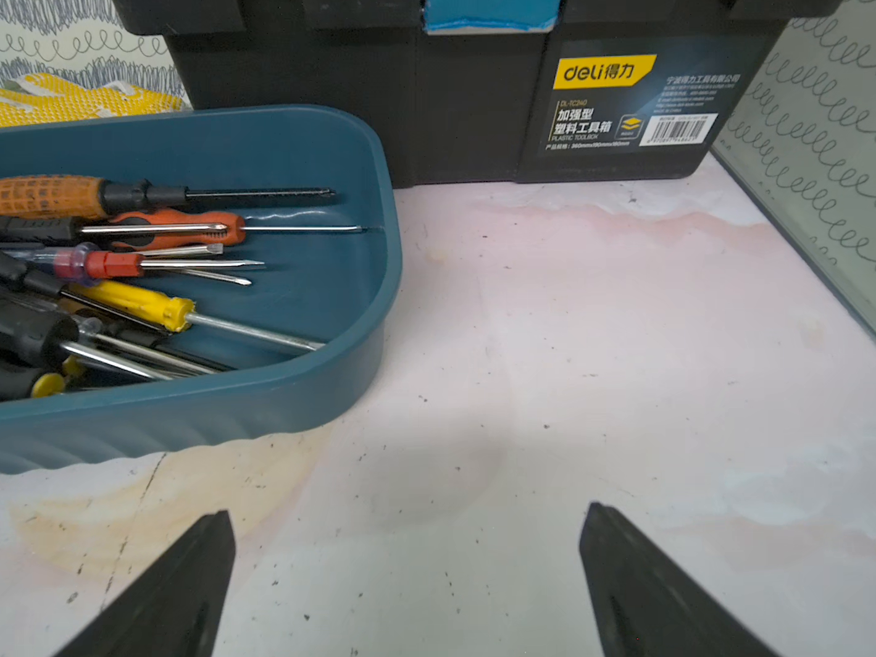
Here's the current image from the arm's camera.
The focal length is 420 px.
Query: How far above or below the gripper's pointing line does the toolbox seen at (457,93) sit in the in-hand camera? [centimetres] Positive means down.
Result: -8
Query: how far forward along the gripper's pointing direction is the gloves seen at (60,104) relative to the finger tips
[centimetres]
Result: 29
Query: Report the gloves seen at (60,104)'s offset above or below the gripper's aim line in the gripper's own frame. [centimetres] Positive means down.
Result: -7
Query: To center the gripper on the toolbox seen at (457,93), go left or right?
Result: right
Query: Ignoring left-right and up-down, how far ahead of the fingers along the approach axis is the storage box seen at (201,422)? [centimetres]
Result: 6
